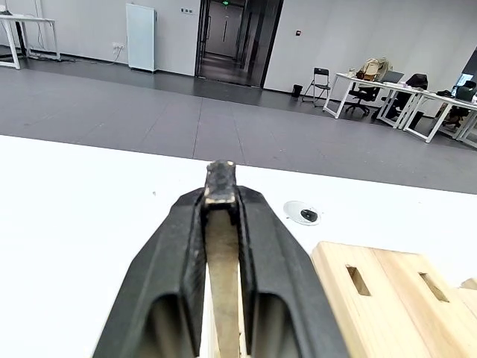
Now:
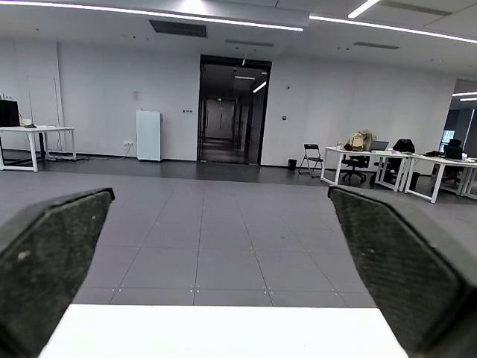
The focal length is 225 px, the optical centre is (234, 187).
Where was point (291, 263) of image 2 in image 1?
hidden
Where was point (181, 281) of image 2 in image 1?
hidden
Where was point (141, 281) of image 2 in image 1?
hidden
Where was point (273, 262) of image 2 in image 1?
hidden
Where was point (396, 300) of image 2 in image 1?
on the gripper
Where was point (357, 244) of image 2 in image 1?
on the gripper
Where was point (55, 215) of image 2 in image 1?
on the gripper
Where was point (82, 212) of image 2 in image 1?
on the gripper
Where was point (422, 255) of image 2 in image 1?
on the gripper
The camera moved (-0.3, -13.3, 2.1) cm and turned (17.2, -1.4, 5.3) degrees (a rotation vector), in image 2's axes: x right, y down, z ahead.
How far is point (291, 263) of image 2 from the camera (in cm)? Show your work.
In image 1: hidden, so can't triangulate
Depth by eye ~ 167.9 cm
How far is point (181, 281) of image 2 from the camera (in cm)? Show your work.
In image 1: hidden, so can't triangulate
Depth by eye ~ 140.5 cm
